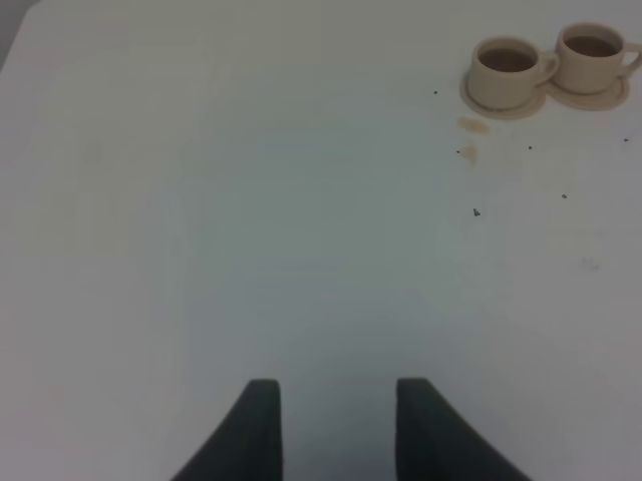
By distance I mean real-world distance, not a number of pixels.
The spot at (524, 429) lies at a distance from the spot at (421, 62) of about 340 millimetres.
In this image, the spot at (421, 62) is behind the spot at (404, 251) by roughly 125 millimetres.
The camera is separated from the spot at (130, 128) by 520 millimetres.
